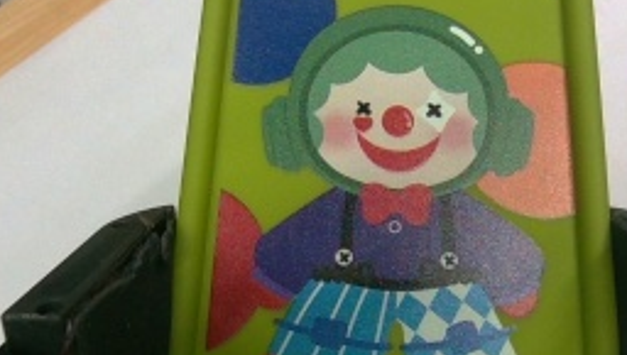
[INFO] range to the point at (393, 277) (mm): 82
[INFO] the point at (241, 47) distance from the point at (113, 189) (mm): 182
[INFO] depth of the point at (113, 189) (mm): 257
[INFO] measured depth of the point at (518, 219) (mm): 83
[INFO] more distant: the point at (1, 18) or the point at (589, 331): point at (1, 18)
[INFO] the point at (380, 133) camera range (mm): 89
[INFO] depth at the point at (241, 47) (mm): 97
